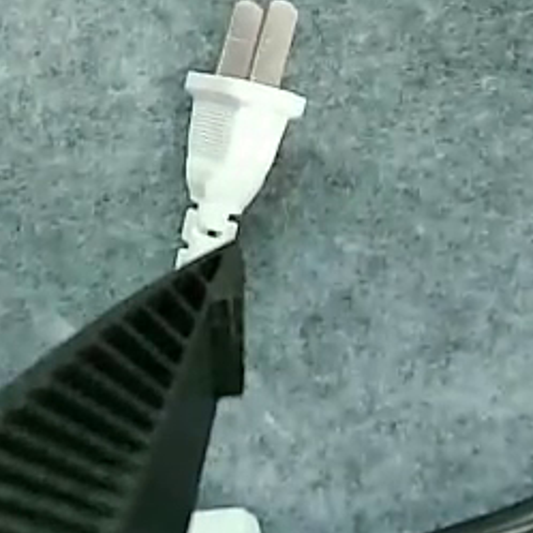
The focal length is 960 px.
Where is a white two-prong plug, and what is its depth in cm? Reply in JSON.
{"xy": [240, 105], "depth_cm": 16.6}
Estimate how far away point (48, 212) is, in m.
0.184
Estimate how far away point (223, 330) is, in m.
0.117
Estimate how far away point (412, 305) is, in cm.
17.2
